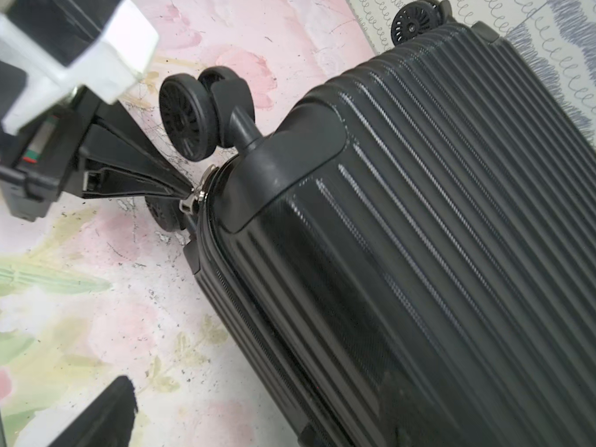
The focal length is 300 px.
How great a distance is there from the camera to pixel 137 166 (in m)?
0.184

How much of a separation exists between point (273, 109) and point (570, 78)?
0.430 m

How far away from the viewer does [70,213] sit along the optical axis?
0.282 m

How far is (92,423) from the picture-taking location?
66 millimetres

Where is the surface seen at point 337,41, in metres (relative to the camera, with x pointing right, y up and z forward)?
(0.074, 0.341, 0.614)

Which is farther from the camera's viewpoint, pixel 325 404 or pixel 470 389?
pixel 325 404

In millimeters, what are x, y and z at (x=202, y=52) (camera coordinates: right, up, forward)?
(-149, 246, 438)

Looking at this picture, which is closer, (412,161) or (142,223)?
(412,161)

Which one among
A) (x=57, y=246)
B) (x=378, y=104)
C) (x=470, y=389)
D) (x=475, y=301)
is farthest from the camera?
(x=57, y=246)

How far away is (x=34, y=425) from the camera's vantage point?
8.71 inches

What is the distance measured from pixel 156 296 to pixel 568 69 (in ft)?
2.082

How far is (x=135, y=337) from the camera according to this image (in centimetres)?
28.0

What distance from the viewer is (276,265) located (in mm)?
165

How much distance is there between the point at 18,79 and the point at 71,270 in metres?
0.185

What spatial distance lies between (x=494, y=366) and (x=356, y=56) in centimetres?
59.7

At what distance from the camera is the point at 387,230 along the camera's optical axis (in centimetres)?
17.1

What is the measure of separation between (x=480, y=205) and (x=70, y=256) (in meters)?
0.360

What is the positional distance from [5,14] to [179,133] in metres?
0.098

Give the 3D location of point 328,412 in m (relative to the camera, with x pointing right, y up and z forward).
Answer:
(0.019, -0.117, 0.204)

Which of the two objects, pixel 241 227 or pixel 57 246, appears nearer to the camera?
pixel 241 227

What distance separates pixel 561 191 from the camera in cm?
29.0

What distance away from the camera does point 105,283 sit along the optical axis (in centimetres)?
28.0

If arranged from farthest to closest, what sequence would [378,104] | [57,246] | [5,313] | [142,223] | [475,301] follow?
[142,223] > [57,246] > [5,313] > [378,104] > [475,301]
